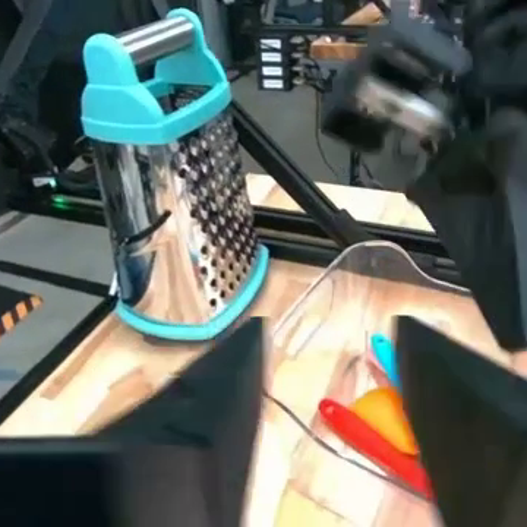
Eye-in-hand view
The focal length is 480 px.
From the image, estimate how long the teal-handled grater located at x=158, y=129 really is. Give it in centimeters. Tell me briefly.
24.9 cm or so.

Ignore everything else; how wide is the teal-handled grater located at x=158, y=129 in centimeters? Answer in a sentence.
It's about 11.5 cm across.

